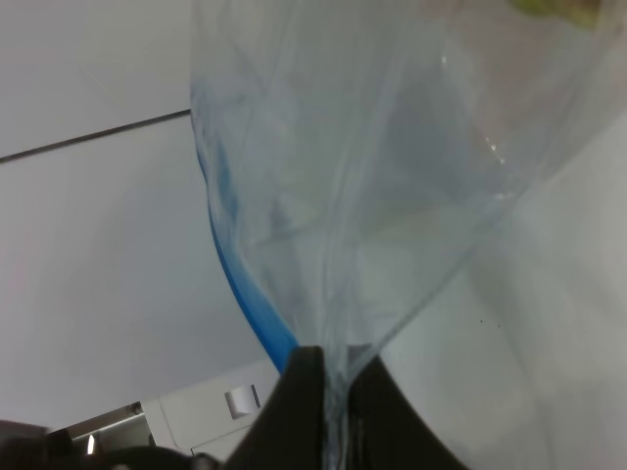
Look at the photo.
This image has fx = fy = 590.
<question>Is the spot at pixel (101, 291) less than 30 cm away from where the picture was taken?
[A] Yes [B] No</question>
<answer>B</answer>
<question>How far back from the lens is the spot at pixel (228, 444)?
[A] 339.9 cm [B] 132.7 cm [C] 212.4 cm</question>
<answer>B</answer>
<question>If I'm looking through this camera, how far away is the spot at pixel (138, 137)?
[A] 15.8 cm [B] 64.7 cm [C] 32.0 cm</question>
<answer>B</answer>
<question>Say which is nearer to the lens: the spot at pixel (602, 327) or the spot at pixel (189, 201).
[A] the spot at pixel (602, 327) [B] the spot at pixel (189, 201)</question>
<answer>A</answer>
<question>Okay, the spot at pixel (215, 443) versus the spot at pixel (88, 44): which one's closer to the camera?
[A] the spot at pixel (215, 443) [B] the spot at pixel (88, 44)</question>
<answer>B</answer>
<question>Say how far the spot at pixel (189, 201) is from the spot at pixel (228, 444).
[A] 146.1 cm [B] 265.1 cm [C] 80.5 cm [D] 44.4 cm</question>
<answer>C</answer>
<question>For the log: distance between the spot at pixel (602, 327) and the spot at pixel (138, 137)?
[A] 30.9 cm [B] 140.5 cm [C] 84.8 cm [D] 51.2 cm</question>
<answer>D</answer>
